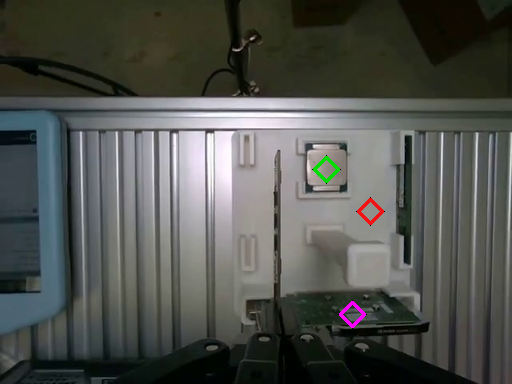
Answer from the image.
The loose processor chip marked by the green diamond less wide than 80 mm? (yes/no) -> Yes
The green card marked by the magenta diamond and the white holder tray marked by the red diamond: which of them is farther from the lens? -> The white holder tray
